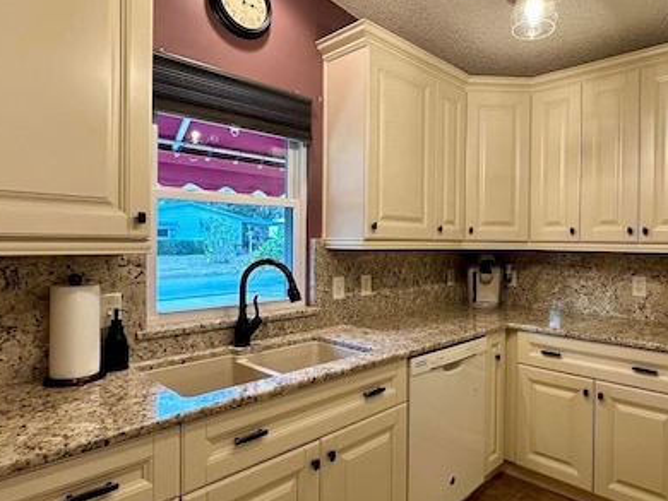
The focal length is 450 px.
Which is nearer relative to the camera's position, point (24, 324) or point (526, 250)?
point (24, 324)

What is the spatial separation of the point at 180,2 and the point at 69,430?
160 centimetres

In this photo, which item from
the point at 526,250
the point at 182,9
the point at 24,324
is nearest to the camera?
the point at 24,324

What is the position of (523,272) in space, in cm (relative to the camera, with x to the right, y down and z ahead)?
(131, 15, 297)

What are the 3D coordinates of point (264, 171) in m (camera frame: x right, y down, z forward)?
(-0.32, -0.39, 2.29)

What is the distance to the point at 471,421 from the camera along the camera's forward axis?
87.0 inches

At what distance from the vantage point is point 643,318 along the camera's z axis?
2.39 metres

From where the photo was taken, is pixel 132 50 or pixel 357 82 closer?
pixel 132 50

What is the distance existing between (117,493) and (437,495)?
1.40 meters

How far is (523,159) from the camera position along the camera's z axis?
263 cm

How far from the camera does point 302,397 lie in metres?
1.55

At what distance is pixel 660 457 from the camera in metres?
1.88

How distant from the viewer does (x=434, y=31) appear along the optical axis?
97.3 inches

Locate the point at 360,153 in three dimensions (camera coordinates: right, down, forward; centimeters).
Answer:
(14, -47, 219)

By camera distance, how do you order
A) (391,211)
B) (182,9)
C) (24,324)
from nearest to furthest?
(24,324), (182,9), (391,211)

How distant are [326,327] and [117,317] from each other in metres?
1.00

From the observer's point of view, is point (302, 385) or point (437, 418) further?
point (437, 418)

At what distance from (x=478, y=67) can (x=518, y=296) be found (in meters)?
1.54

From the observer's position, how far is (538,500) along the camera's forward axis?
2299mm

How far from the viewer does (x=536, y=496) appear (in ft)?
7.64

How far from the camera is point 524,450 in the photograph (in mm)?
2387

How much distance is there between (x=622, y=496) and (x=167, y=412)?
6.88 feet

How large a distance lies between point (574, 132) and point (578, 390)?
1422 millimetres
